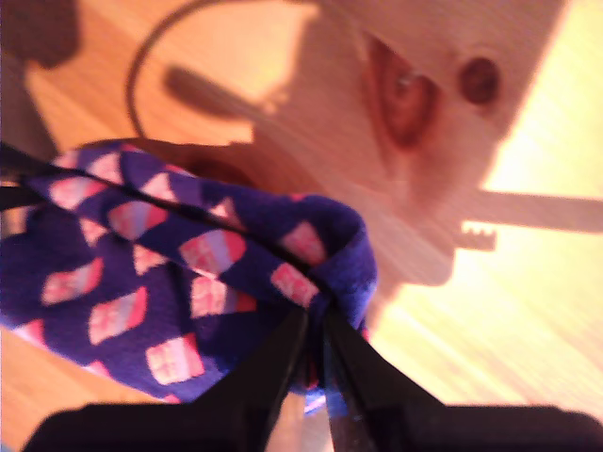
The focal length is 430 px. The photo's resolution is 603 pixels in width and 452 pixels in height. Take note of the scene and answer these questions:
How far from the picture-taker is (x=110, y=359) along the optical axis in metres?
0.16

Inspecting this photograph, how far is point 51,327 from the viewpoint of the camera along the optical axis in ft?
0.54

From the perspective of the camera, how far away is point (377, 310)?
0.592 feet

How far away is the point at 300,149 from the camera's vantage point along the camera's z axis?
0.543 ft

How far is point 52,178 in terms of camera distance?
17.9 cm

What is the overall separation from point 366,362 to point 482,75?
0.10 metres

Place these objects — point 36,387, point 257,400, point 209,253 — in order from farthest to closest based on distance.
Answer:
point 36,387
point 209,253
point 257,400

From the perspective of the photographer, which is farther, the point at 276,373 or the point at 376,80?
the point at 376,80

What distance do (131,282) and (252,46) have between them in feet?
0.32

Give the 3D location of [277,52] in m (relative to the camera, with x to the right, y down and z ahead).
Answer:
(-0.011, -0.063, 0.156)

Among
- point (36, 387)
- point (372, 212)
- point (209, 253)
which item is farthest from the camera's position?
point (36, 387)

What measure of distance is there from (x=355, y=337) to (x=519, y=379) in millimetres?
109

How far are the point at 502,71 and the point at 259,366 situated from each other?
0.12 metres

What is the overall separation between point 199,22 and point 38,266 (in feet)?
0.38

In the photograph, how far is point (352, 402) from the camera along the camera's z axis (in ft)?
0.27

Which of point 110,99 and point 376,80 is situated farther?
point 110,99

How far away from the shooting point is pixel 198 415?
0.06 meters

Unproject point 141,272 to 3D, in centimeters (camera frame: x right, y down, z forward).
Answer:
(-6.2, 1.8, 16.1)

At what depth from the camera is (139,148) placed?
0.18m

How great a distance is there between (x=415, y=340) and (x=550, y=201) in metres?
0.08

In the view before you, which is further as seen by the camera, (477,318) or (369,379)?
(477,318)

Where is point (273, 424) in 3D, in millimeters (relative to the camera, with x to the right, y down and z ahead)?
(-6, 35, 77)

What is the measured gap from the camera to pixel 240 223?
5.62 inches
